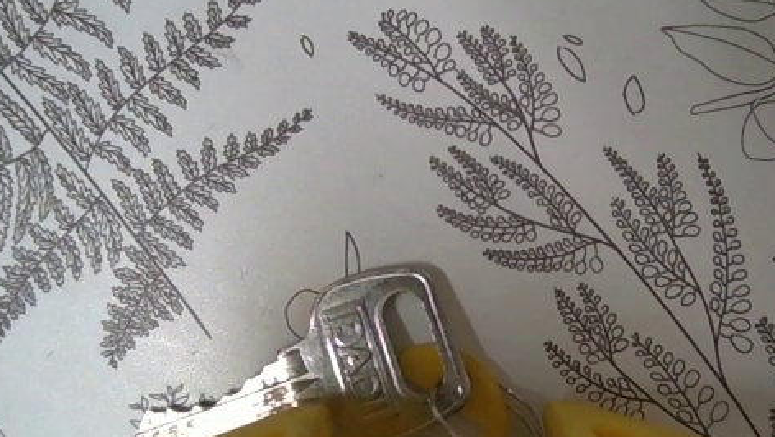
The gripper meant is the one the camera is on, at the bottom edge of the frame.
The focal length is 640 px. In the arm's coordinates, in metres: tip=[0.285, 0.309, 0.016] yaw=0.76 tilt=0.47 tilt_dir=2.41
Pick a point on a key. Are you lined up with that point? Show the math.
Key: pixel (368, 347)
Spot straight below the gripper: (438, 429)
Offset right in the image ≈ -0.011 m
Offset up in the image ≈ 0.012 m
Image right, in the arm's axes = (cos(yaw), sin(yaw)) = (cos(0.76), sin(0.76)) = (0.725, 0.689)
Image up, in the arm's axes = (-sin(yaw), cos(yaw)) = (-0.689, 0.725)
Move = offset right · image right + offset up · image up = -0.011 · (0.725, 0.689) + 0.012 · (-0.689, 0.725) = (-0.016, 0.001) m
New position = tip + move = (0.285, 0.309) + (-0.016, 0.001) = (0.269, 0.310) m
Distance to move = √((-0.016)² + 0.001²) = 0.016 m
Lined up (within 0.02 m)? 0.016 < 0.02, so yes
